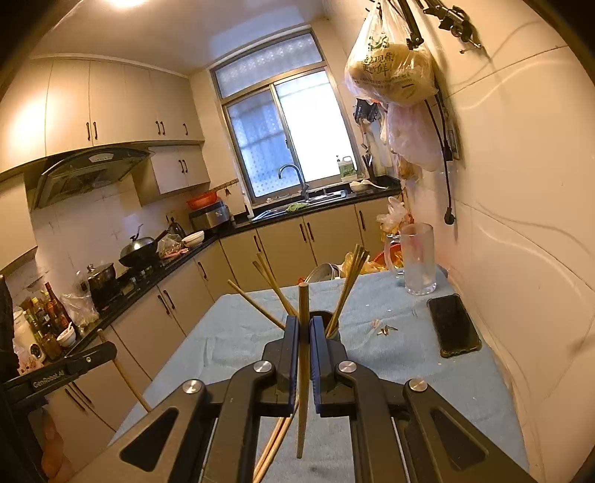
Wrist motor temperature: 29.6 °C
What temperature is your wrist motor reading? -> 29.6 °C
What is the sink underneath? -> The sink is under the window.
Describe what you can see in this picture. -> A gripper holds a wooden stick over a table with a blue cover in a kitchen with beige cabinets, a window above the sink and plastic bags hanging on the right wall.
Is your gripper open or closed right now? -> It is closed around a wooden stick.
dist the spot at pixel x=266, y=216 to the black phone located at x=453, y=330? Use metres. Number only. -> 1.60
